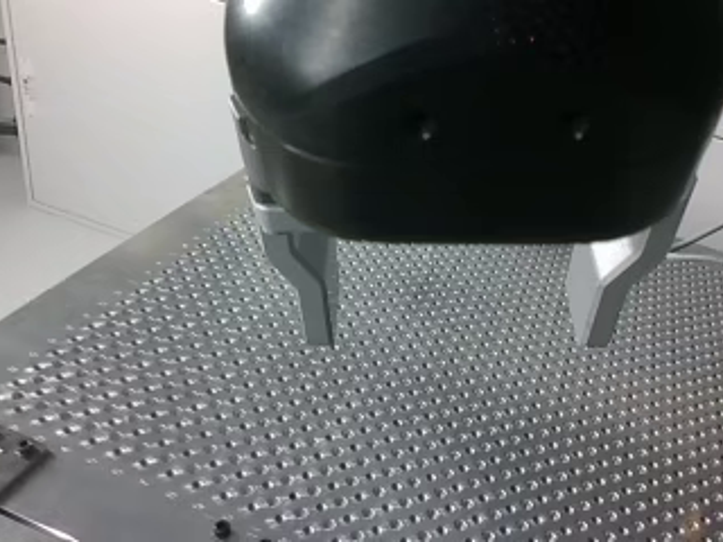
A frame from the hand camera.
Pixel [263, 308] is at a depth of 633 millimeters.
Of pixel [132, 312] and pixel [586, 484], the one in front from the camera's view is pixel [586, 484].
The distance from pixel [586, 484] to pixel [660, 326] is 273 millimeters.
